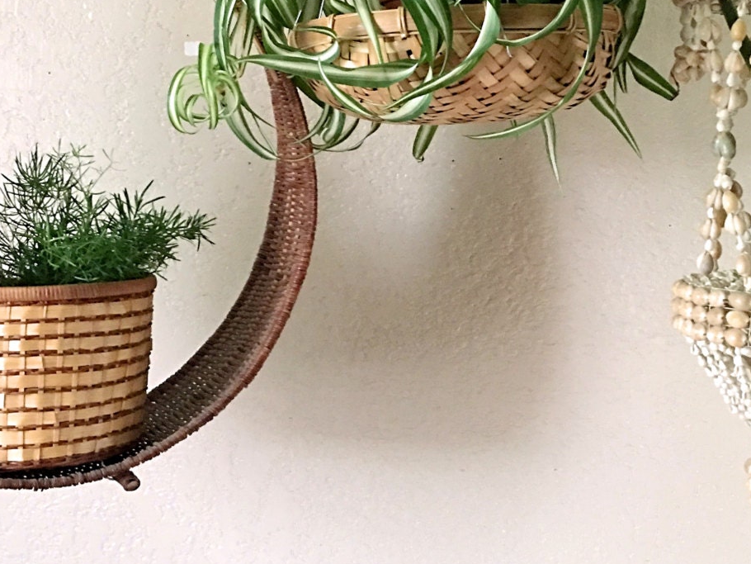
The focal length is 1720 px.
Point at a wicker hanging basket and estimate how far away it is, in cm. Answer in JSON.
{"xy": [493, 73], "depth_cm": 115.5}
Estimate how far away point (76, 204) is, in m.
1.287
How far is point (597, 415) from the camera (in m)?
1.445
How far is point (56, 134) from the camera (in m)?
1.456
